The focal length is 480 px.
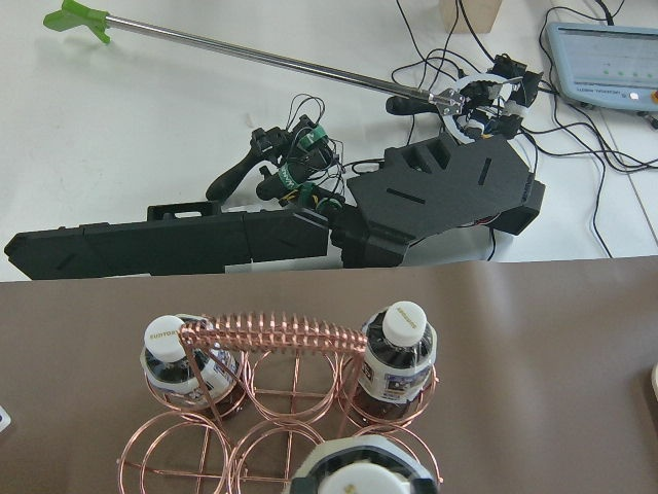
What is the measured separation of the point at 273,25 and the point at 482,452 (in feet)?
2.741

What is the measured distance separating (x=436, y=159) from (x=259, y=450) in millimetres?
447

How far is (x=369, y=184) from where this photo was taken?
25.00 inches

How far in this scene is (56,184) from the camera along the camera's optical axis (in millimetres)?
748

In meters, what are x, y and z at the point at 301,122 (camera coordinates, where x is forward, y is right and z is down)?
(0.709, -0.041, -0.188)

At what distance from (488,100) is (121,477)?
0.744m

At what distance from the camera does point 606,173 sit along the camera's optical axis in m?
0.816

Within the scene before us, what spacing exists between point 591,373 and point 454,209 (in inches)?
9.82

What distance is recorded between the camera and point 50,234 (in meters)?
0.552

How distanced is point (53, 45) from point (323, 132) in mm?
578

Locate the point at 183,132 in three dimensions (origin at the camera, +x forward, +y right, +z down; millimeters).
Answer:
(811, -248, -199)

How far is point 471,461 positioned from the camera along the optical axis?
1.649ft

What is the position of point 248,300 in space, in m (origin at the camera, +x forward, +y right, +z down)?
(0.576, -0.098, 0.060)

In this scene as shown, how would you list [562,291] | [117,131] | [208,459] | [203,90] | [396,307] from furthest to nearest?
[203,90], [117,131], [562,291], [208,459], [396,307]

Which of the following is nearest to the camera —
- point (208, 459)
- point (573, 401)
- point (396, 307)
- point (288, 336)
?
point (288, 336)

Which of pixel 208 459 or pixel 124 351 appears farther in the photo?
pixel 124 351

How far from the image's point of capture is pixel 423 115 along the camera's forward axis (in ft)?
2.827

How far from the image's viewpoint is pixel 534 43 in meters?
0.960

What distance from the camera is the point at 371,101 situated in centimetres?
86.8

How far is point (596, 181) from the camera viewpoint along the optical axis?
80.7 cm

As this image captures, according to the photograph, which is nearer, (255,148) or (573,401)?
(573,401)

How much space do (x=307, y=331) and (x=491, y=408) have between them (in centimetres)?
38.1

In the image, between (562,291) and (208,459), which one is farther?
(562,291)
